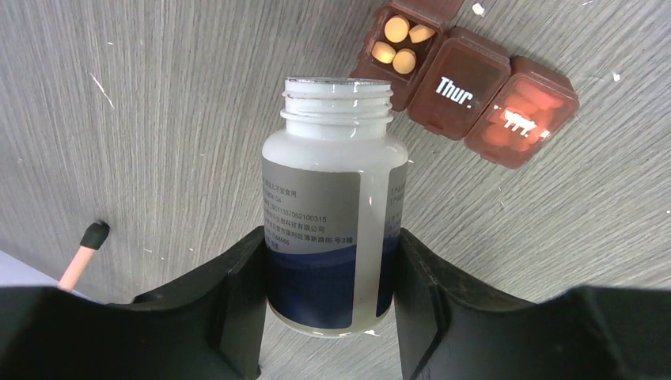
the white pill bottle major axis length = 8.3 centimeters.
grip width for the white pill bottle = 4.5 centimeters.
